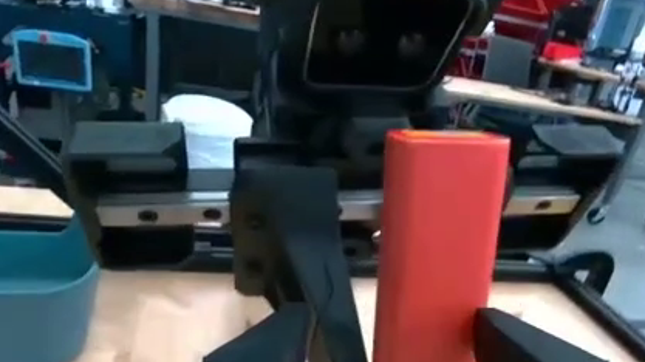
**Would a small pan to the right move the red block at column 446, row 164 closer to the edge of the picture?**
no

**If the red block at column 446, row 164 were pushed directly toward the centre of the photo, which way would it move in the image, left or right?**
left

